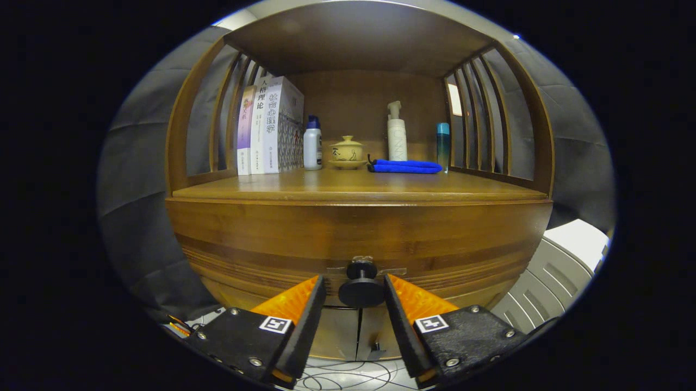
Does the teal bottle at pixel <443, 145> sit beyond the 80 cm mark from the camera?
No
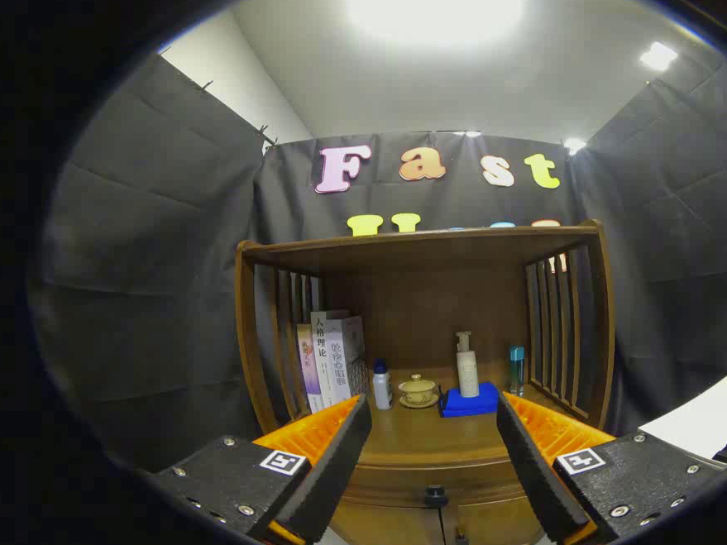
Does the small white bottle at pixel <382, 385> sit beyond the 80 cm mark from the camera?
No
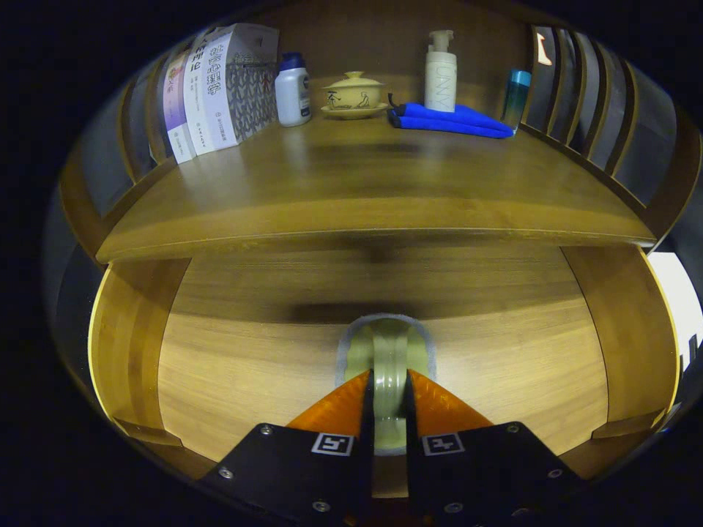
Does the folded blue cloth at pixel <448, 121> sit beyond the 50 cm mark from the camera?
No
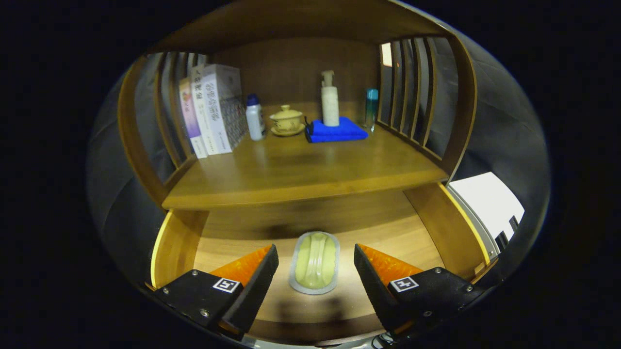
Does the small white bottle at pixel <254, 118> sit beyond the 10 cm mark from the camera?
Yes
